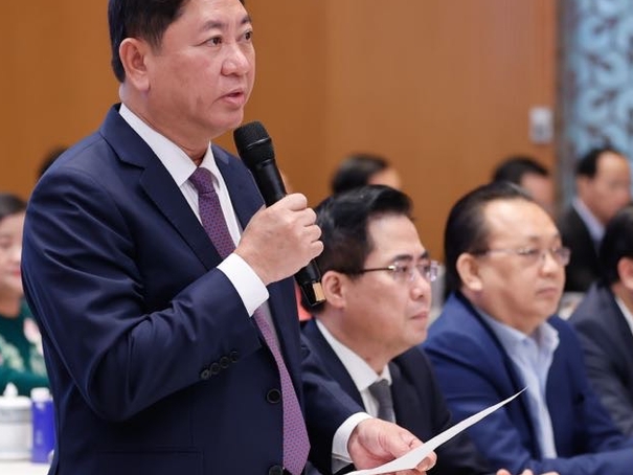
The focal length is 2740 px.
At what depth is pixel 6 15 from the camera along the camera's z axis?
1731 centimetres

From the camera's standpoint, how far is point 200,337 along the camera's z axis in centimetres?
366

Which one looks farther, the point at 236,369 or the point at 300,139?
the point at 300,139

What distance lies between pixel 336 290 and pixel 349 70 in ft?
34.6

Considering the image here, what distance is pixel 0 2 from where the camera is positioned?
17.3 metres

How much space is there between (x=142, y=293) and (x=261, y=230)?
22 cm

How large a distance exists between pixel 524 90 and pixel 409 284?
10.2 metres

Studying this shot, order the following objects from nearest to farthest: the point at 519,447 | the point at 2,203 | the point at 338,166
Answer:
the point at 519,447, the point at 2,203, the point at 338,166

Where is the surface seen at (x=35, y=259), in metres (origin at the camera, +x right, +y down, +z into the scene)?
(-0.39, 0.03, 3.81)

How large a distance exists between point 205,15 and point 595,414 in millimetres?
3326

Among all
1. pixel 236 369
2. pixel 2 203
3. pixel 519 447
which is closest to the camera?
pixel 236 369

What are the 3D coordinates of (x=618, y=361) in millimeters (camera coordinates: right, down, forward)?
(864, 354, 7836)

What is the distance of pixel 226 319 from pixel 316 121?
1295cm

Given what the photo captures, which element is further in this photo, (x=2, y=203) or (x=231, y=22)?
(x=2, y=203)

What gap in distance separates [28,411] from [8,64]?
35.5ft

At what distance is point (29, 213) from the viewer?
389cm

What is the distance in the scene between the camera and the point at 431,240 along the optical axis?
53.4ft

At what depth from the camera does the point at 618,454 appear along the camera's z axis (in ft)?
21.0

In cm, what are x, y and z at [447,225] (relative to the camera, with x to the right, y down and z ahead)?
(35, -3, 732)

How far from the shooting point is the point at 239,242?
4.05 m

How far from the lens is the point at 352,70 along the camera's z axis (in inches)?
646

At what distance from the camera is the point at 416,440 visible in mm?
4246

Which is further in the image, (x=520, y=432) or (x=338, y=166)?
(x=338, y=166)
